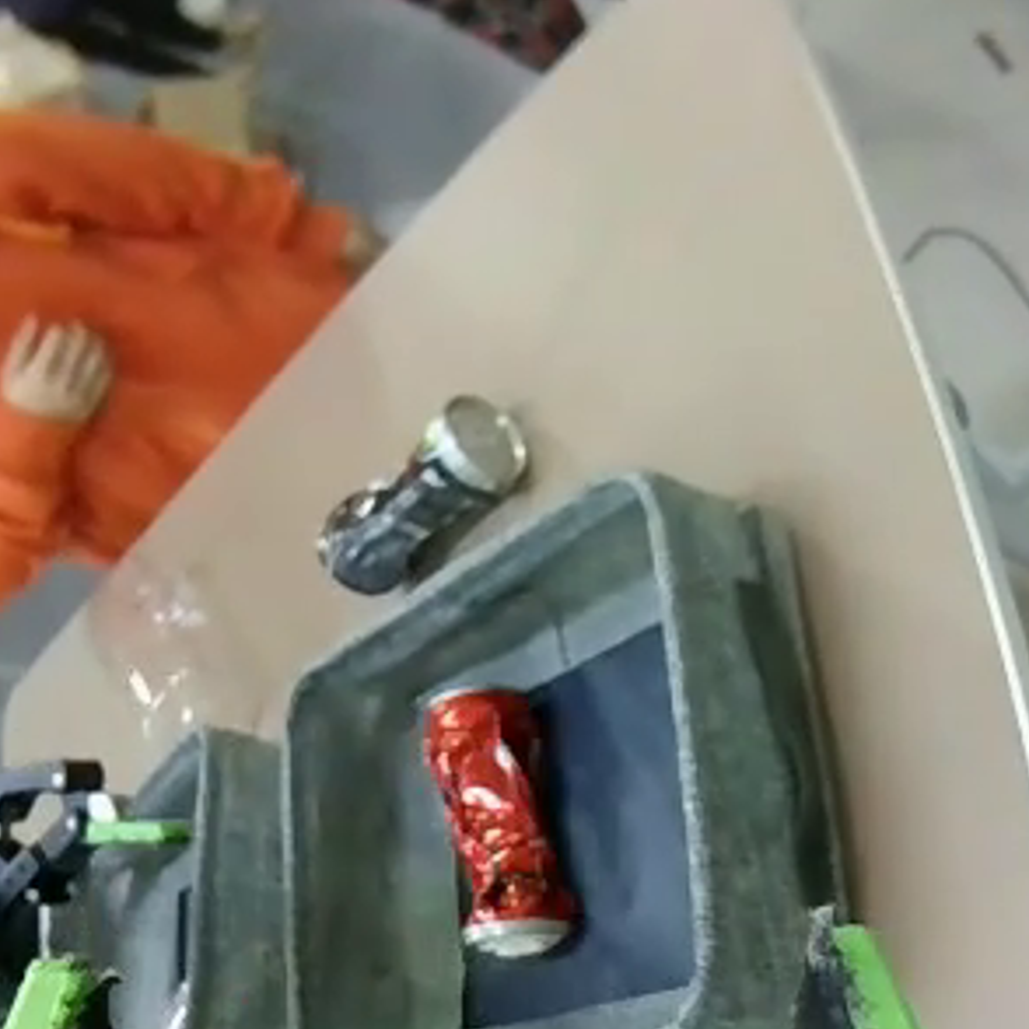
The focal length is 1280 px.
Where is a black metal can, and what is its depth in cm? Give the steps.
Position in the image: (425, 502)
Opposite edges: (336, 582), (513, 417)
Span in the image = √((513 − 336)² + (582 − 417)²) = 242 px
Actual span ≈ 13.8 cm
Depth = focal length × actual span ÷ span in the image = 1280 × 13.8 ÷ 242 = 73.0 cm
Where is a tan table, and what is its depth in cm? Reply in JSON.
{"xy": [701, 201], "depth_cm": 58.2}
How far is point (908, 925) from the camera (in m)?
0.437
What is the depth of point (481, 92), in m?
2.503
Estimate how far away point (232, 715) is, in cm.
93.2
